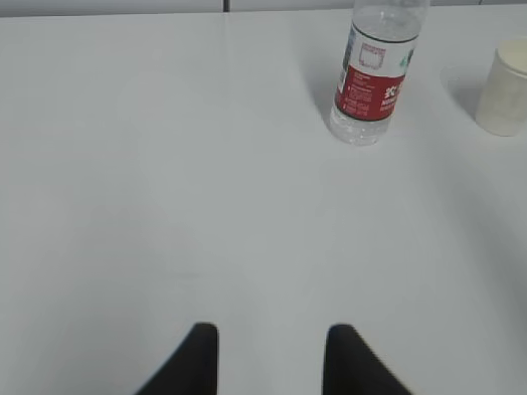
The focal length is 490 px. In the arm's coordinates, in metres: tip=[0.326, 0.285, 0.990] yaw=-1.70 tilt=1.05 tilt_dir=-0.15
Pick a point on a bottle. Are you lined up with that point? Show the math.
Bottle: at (372, 76)
Spot straight below the gripper: below the picture
Gap right in the picture ≈ 0.095 m
Gap up in the picture ≈ 0.324 m
Picture right, in the arm's axes = (cos(yaw), sin(yaw)) = (cos(-1.70), sin(-1.70)) = (-0.129, -0.992)
Picture up, in the arm's axes = (-sin(yaw), cos(yaw)) = (0.992, -0.129)
Move = gap right * picture right + gap up * picture up = 0.095 * (-0.129, -0.992) + 0.324 * (0.992, -0.129) = (0.309, -0.136) m
Target = tip + move = (0.326, 0.285) + (0.309, -0.136) = (0.635, 0.149) m
Distance to move = sqrt(0.309^2 + (-0.136)^2) = 0.338 m
Lined up (within 0.02 m)? 0.338 >= 0.02, so no
